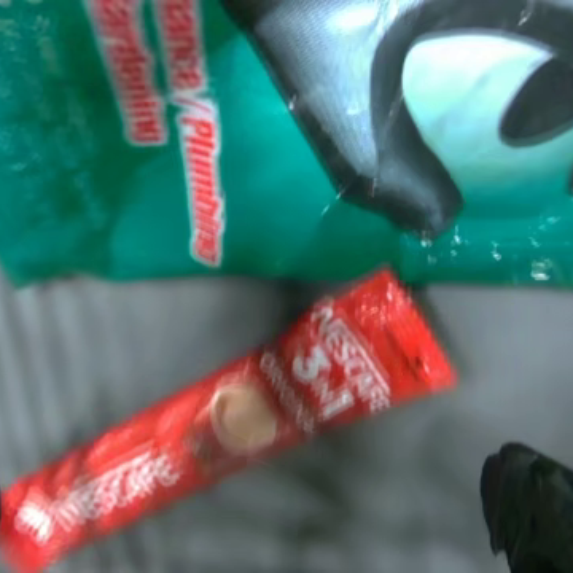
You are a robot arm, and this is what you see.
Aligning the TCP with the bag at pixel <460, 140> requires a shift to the right.
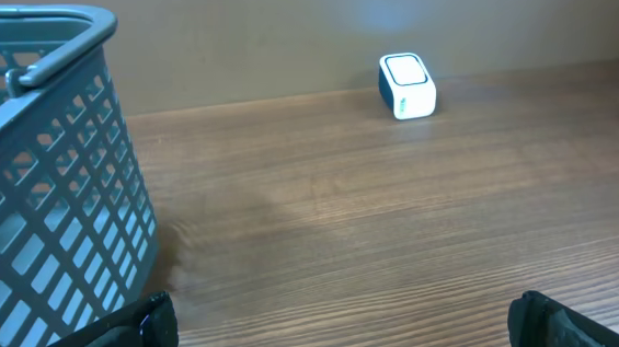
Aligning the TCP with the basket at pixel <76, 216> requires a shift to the left.
